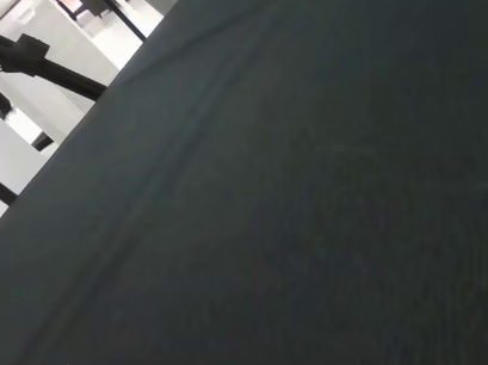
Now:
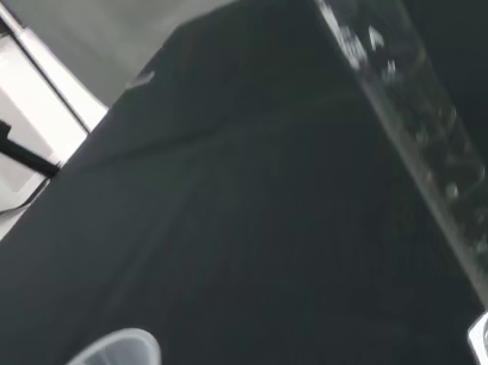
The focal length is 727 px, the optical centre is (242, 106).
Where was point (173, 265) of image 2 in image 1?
[204, 161]
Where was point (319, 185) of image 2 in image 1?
[390, 28]
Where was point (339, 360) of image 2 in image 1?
[416, 248]
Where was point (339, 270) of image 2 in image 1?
[417, 123]
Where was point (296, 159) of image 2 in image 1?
[360, 7]
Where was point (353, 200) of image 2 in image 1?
[438, 33]
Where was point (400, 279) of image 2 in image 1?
out of view
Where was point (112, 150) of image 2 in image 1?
[158, 57]
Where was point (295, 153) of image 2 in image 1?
[359, 1]
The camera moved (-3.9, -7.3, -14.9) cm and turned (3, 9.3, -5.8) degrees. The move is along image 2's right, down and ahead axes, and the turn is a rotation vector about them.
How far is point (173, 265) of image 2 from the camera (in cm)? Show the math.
Same point in image 1: (204, 161)
Lens distortion: small
Without the rotation = (204, 161) rotated by (-3, -9.3, 5.8) degrees = (76, 191)
Parallax in x = 76 - 173 = -97 px
Pixels from centre = 76 - 242 = -166 px
Depth = (focal length * move right - pixels from centre * move ahead) / parallax = (727 * (-3.9) - (-166) * (-14.9)) / (-97) = (-2835.3 - 2473.4) / (-97) = -5308.7 / (-97) = 54.7 cm
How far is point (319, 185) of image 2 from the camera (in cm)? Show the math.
Same point in image 1: (390, 28)
Lens distortion: small
Without the rotation = (390, 28) rotated by (-3, -9.3, 5.8) degrees = (275, 77)
Parallax in y = 77 - 185 = -108 px
Pixels from centre = 77 - 106 = -29 px
Depth = (focal length * move down - pixels from centre * move ahead) / parallax = (727 * (-7.3) - (-29) * (-14.9)) / (-108) = (-5307.1 - 432.1) / (-108) = -5739.2 / (-108) = 53.1 cm
